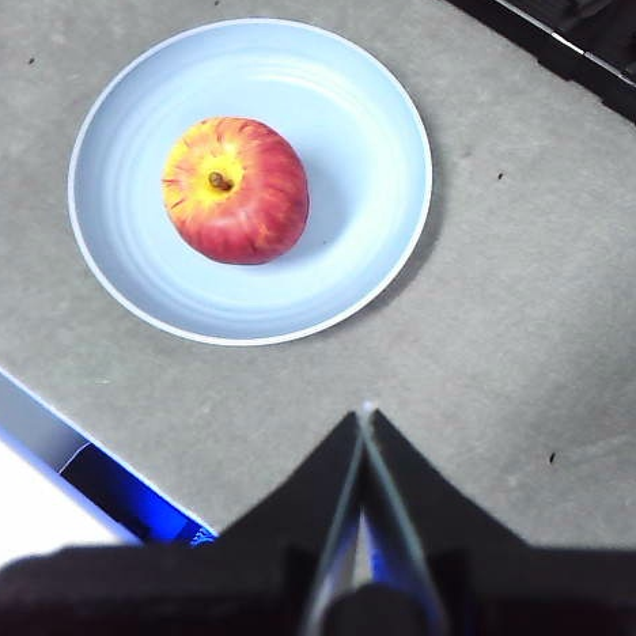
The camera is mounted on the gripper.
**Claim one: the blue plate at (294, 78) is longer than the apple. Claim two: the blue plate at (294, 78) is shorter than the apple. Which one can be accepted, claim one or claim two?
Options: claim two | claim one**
claim one

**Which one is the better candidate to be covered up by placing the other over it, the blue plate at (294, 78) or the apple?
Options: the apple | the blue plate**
the apple

